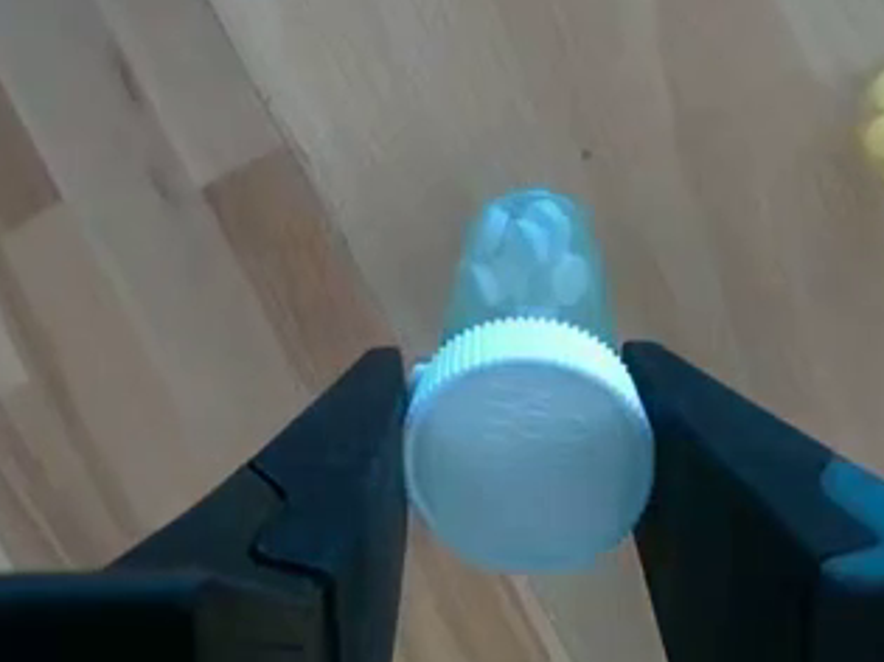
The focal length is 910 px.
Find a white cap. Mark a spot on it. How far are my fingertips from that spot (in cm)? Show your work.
Where the fingertips would meet: at (521, 382), depth ≈ 10.9 cm
White cap: at (523, 433), depth ≈ 8.8 cm
Ahead = object depth − fingertip depth = 8.8 − 10.9 = -2.1 cm
Right of the fingertips ≈ -0.2 cm
Down from the fingertips ≈ 0.2 cm
Straight-line distance = √(ahead² + right² + down²) = √((-2.1)² + (-0.2)² + 0.2²) = 2.1 cm
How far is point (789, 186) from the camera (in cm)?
14.6
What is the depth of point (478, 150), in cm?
15.0
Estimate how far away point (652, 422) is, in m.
0.089
